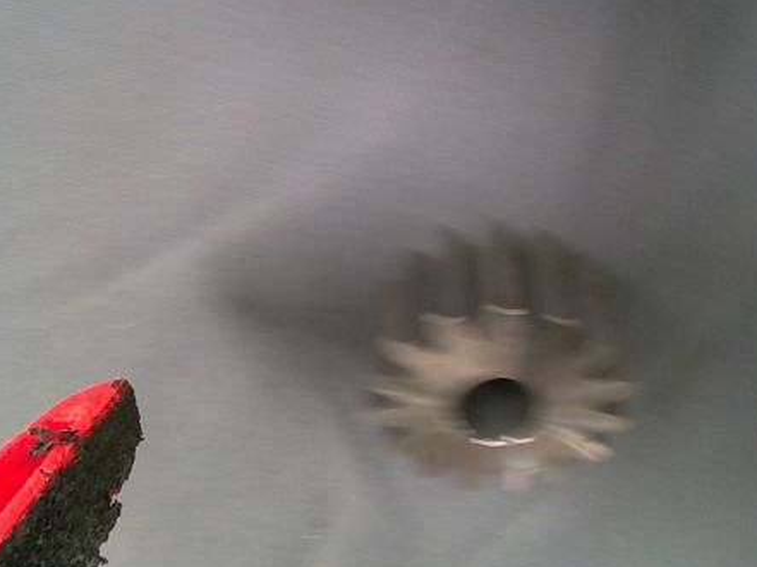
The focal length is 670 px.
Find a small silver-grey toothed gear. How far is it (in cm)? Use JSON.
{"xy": [502, 389], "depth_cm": 11.2}
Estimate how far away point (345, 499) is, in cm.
15.8
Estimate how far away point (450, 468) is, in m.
0.12
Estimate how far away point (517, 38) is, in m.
0.10
